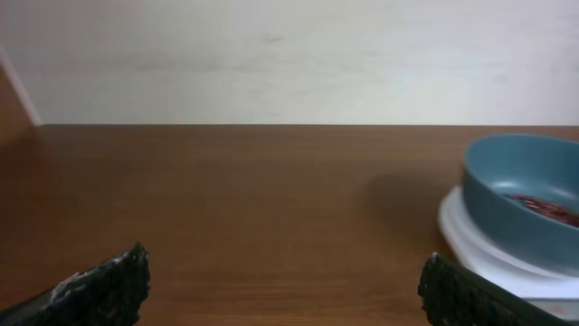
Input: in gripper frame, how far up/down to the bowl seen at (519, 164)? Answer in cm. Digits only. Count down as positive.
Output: 7.7
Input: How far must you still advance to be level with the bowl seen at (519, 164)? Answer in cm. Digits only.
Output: 23.2
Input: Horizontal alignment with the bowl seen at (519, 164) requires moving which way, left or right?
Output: right
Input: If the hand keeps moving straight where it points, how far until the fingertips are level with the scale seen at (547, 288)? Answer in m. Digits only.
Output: 0.109
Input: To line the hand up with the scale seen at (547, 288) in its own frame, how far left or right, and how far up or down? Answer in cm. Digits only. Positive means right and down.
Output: (22.4, 13.6)
